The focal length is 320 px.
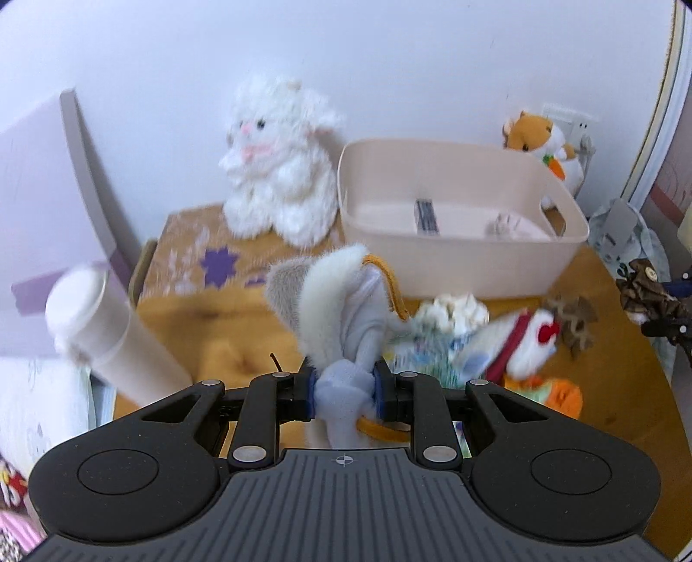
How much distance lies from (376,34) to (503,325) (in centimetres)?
42.4

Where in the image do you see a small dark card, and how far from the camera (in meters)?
[426,213], 0.462 meters

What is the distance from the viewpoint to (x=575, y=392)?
23.6cm

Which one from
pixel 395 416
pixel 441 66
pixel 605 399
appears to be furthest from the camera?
pixel 441 66

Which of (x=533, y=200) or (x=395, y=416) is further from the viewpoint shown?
(x=533, y=200)

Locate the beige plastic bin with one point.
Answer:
(459, 263)

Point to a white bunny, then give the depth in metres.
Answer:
(277, 168), 0.369 metres

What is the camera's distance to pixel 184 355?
0.34 metres

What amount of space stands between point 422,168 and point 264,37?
305 millimetres

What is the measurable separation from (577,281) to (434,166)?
28.5cm

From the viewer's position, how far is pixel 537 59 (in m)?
0.36

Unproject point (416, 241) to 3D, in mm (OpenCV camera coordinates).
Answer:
(63, -38, 286)

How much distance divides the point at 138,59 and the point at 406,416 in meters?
0.55

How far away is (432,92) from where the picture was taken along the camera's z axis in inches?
16.68

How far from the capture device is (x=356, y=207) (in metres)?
0.48

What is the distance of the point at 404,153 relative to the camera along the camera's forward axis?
0.42m

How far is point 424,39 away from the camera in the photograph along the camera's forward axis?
1.156ft

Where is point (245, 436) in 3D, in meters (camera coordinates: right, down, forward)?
(-0.023, 0.035, 0.066)

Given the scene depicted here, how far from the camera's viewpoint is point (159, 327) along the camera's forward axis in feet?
1.17

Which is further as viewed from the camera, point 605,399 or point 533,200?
point 533,200

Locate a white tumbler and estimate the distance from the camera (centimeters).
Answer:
(113, 342), 18.6 centimeters
